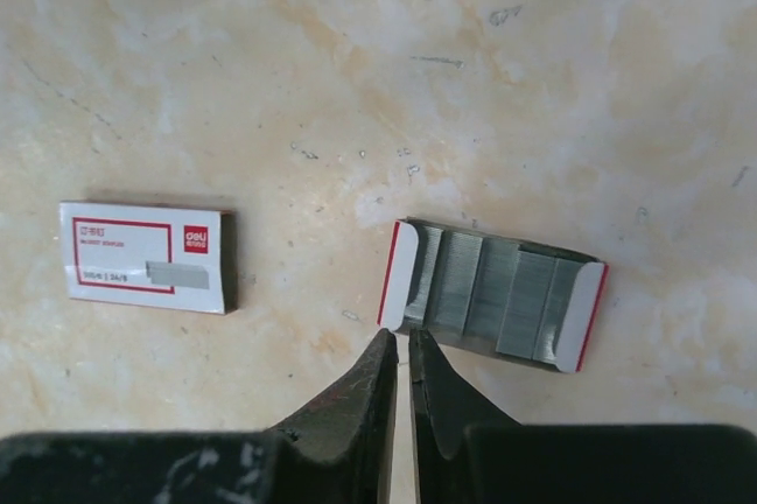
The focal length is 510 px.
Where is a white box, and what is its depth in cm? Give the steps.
Pixel: (147, 253)
Edge pixels: (64, 251), (235, 263)
Size in the image = √((235 - 64)² + (263 - 251)²) = 171 px
Actual size ≈ 6.9 cm
Distance = focal length × actual size / size in the image = 510 × 6.9 / 171 = 20.6 cm
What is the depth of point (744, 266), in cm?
16.3
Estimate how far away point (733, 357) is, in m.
0.170
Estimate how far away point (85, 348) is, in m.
0.216
